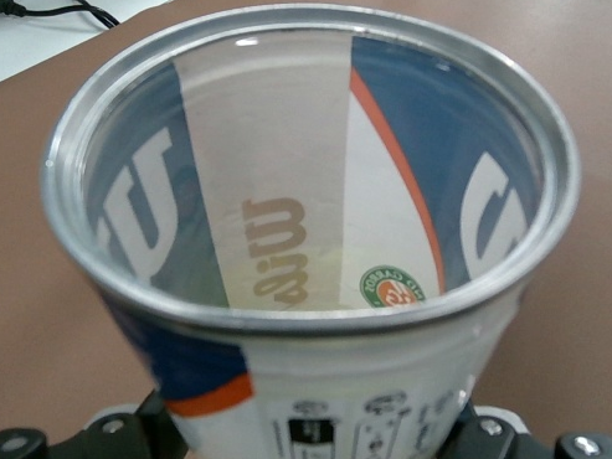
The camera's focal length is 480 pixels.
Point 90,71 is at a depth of 474 millimetres.
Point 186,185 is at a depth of 137 millimetres.
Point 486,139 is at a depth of 118 millimetres.
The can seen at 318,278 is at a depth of 180 millimetres.
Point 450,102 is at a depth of 123 millimetres.
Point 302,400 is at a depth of 78 millimetres.
